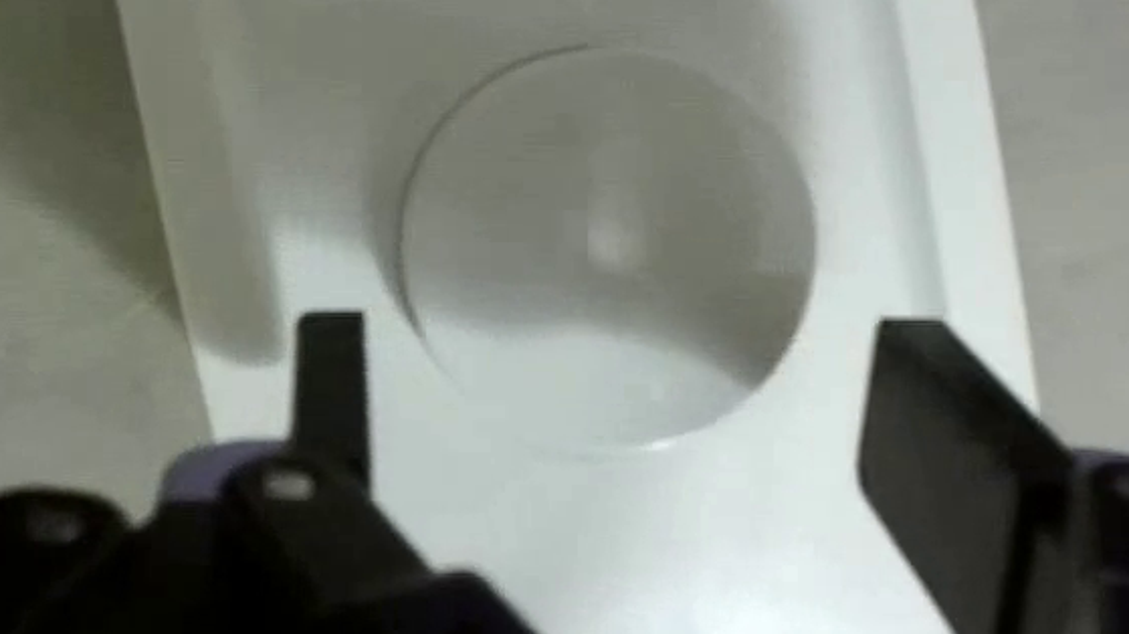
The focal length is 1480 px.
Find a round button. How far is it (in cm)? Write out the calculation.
Location: (608, 249)
Opposite edges: (398, 249), (814, 249)
Size in pixels = 814 - 398 = 416 px
Physical size: about 5.2 cm
Distance = focal length * physical size / size in pixels = 1480 * 5.2 / 416 = 18.5 cm
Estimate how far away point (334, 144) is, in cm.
19.0
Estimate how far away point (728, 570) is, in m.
0.198
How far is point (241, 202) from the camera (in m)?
0.189
